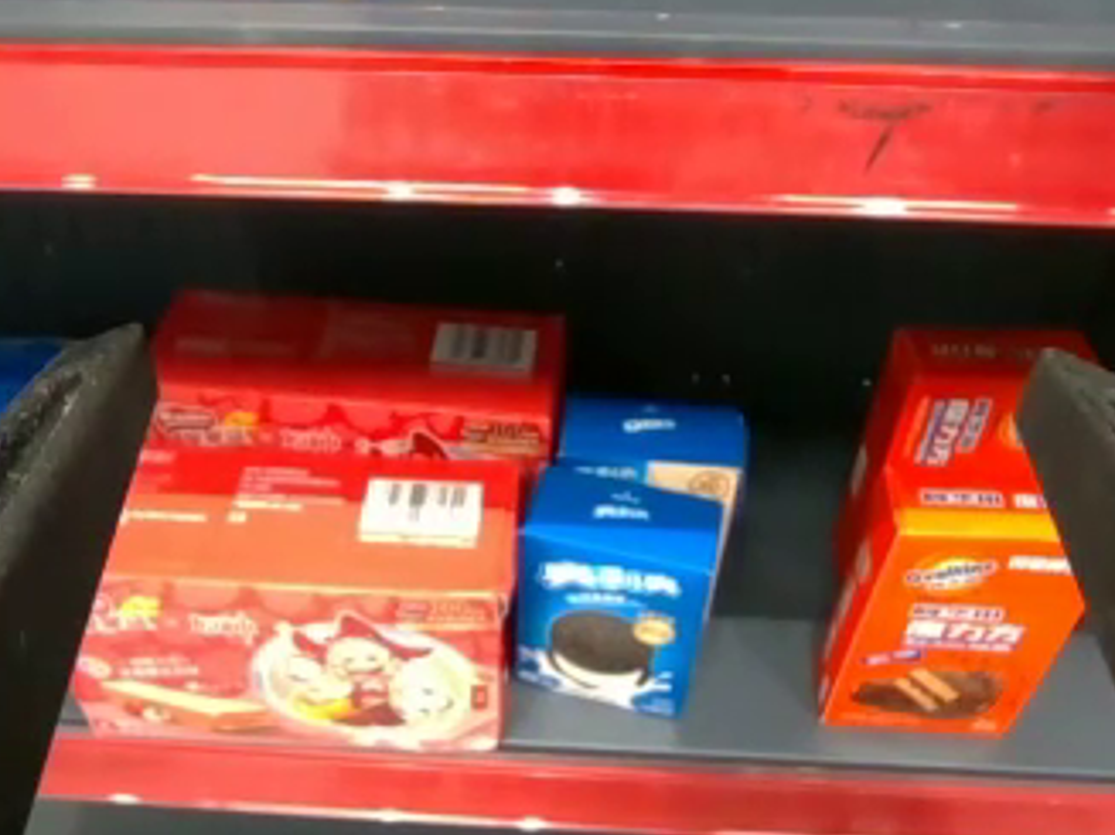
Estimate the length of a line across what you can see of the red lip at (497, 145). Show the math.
True span ≈ 3.9 cm
Opposite edges: (495, 203), (500, 60)
Span in pixels = √((500 − 495)² + (203 − 60)²) = 143 px
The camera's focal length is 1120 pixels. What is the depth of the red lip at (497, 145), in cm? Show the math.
Depth = focal length × true span ÷ span in pixels = 1120 × 3.9 ÷ 143 = 30.5 cm
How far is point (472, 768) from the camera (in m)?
0.627
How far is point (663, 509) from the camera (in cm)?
57.2
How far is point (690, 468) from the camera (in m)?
0.591
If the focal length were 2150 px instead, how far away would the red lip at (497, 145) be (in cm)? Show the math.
Depth = focal length × true span ÷ span in pixels = 2150 × 3.9 ÷ 143 = 58.6 cm
